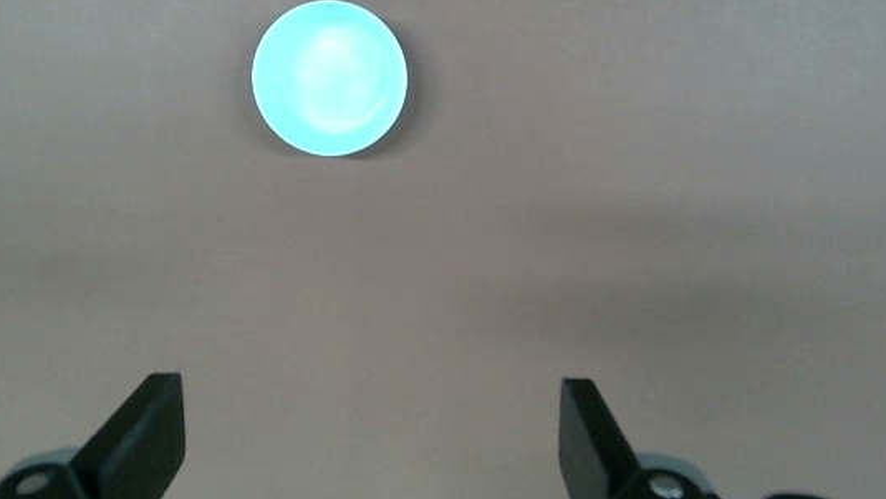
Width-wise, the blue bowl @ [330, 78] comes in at 12 cm.
